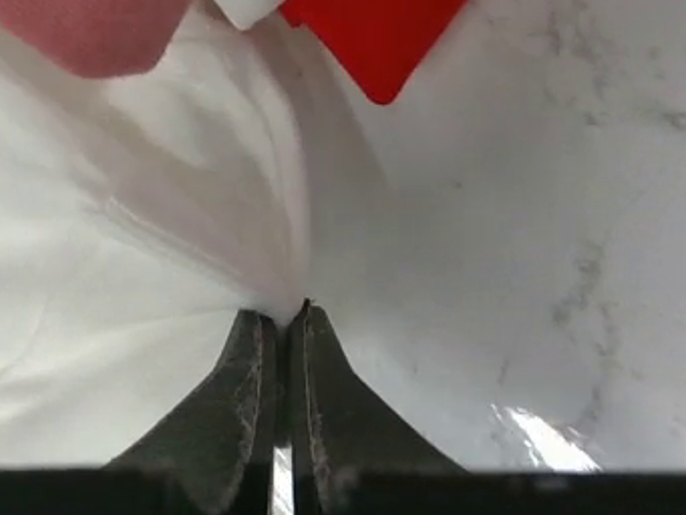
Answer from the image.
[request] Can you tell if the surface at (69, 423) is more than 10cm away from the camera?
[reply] Yes.
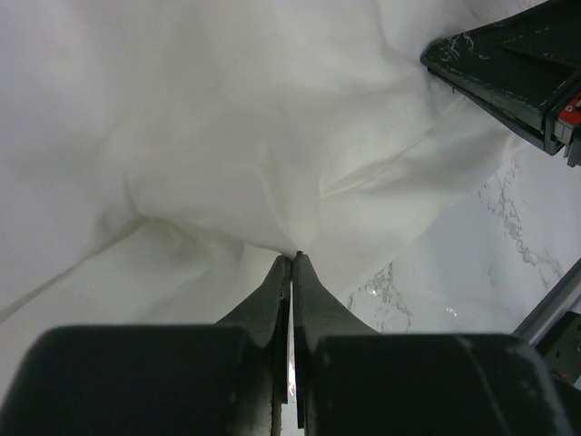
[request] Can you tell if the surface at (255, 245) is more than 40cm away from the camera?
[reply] No.
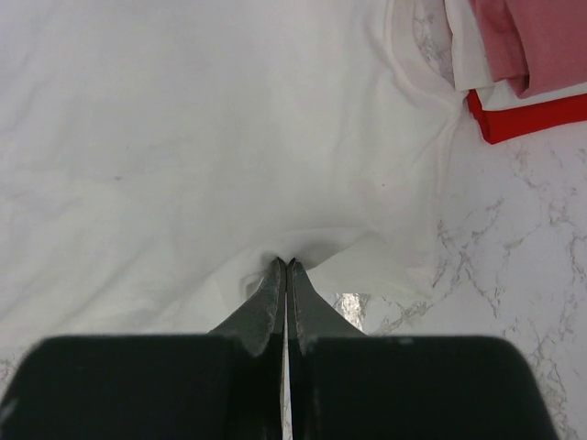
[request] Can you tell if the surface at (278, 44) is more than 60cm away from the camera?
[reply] No.
